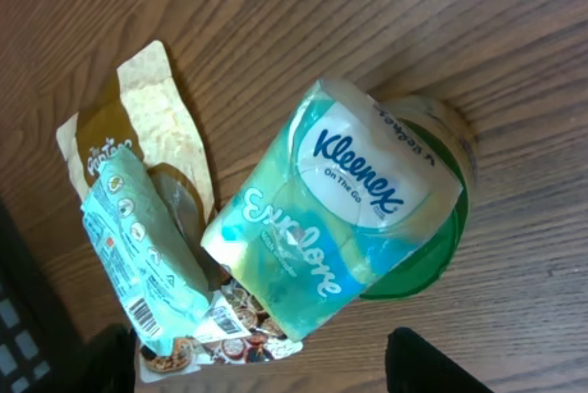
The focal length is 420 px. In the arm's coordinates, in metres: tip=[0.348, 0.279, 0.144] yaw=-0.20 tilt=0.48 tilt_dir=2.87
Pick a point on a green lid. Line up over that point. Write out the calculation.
Green lid: pixel (418, 272)
Spot straight below the gripper: (329, 268)
Gap right in the picture ≈ 0.023 m
Gap up in the picture ≈ -0.011 m
Picture right, in the arm's axes = (cos(yaw), sin(yaw)) = (cos(-0.20), sin(-0.20)) = (0.980, -0.199)
Picture up, in the arm's axes = (-sin(yaw), cos(yaw)) = (0.199, 0.980)
Move = gap right * picture right + gap up * picture up = 0.023 * (0.980, -0.199) + (-0.011) * (0.199, 0.980) = (0.020, -0.015) m
New position = tip + move = (0.348, 0.279) + (0.020, -0.015) = (0.368, 0.264) m
Length of the move = sqrt(0.020^2 + (-0.015)^2) = 0.025 m
Already lined up (within 0.02 m)? 0.025 >= 0.02, so no
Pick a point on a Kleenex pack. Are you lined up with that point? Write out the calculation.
Kleenex pack: pixel (344, 201)
Spot straight below the gripper: (329, 268)
Gap right in the picture ≈ 0.003 m
Gap up in the picture ≈ 0.022 m
Picture right, in the arm's axes = (cos(yaw), sin(yaw)) = (cos(-0.20), sin(-0.20)) = (0.980, -0.199)
Picture up, in the arm's axes = (-sin(yaw), cos(yaw)) = (0.199, 0.980)
Move = gap right * picture right + gap up * picture up = 0.003 * (0.980, -0.199) + 0.022 * (0.199, 0.980) = (0.007, 0.021) m
New position = tip + move = (0.348, 0.279) + (0.007, 0.021) = (0.355, 0.300) m
Length of the move = sqrt(0.007^2 + 0.021^2) = 0.022 m
Lined up (within 0.02 m)? 0.022 >= 0.02, so no
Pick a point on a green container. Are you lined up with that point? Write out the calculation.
Green container: pixel (430, 118)
Spot straight below the gripper: (329, 268)
Gap right in the picture ≈ 0.014 m
Gap up in the picture ≈ 0.035 m
Picture right, in the arm's axes = (cos(yaw), sin(yaw)) = (cos(-0.20), sin(-0.20)) = (0.980, -0.199)
Picture up, in the arm's axes = (-sin(yaw), cos(yaw)) = (0.199, 0.980)
Move = gap right * picture right + gap up * picture up = 0.014 * (0.980, -0.199) + 0.035 * (0.199, 0.980) = (0.021, 0.032) m
New position = tip + move = (0.348, 0.279) + (0.021, 0.032) = (0.369, 0.311) m
Length of the move = sqrt(0.021^2 + 0.032^2) = 0.038 m
Lined up (within 0.02 m)? 0.038 >= 0.02, so no
